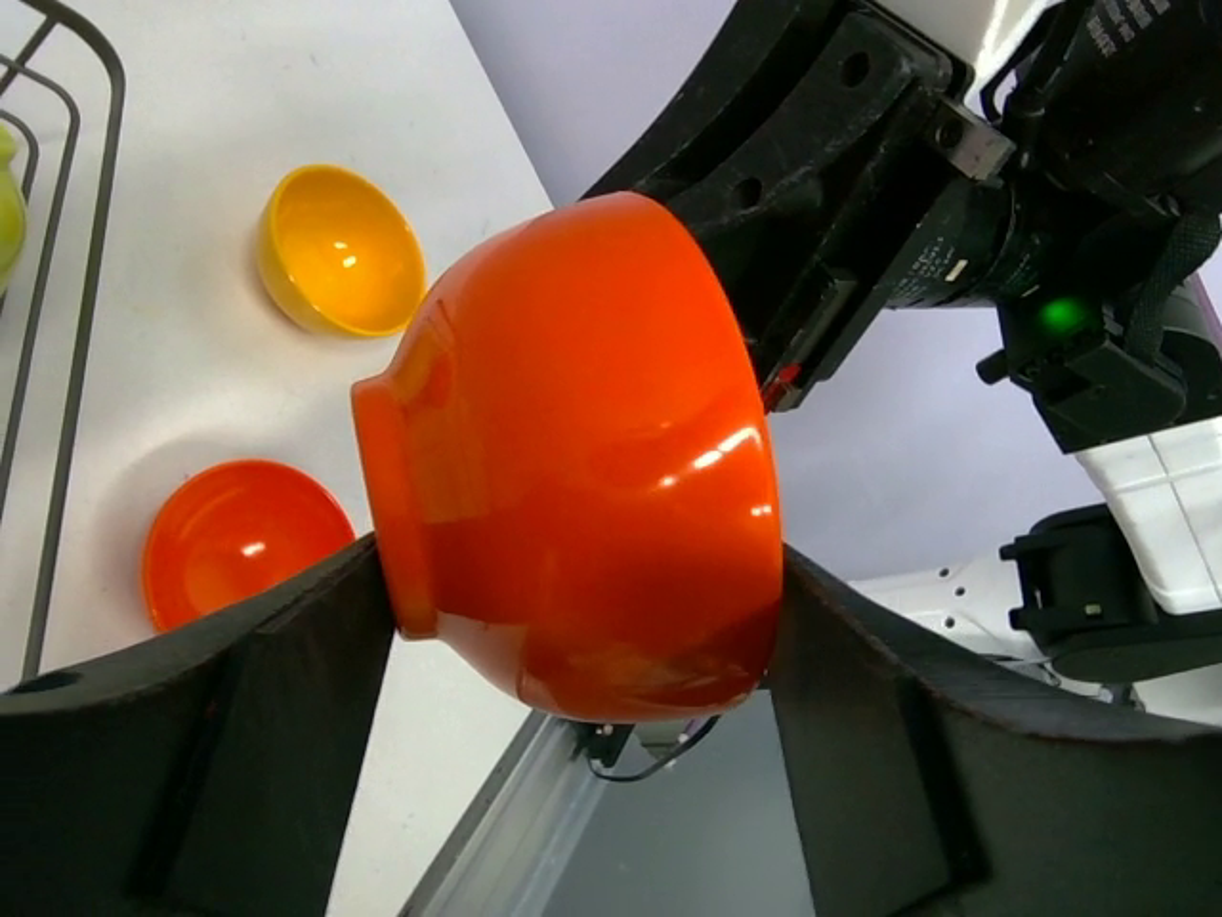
hey, quick one: if someone slid the orange bowl seen at <249, 524> over to the glossy orange-red plastic bowl seen at <566, 453>, would it be getting closer to the camera or farther from it? Closer.
Is the gripper opening of 4.1 cm wide enough to fit around the glossy orange-red plastic bowl seen at <566, 453>? Reply YES or NO. NO.
From the camera's view, to reach the glossy orange-red plastic bowl seen at <566, 453>, which way must the orange bowl seen at <249, 524> travel horizontally? Right.
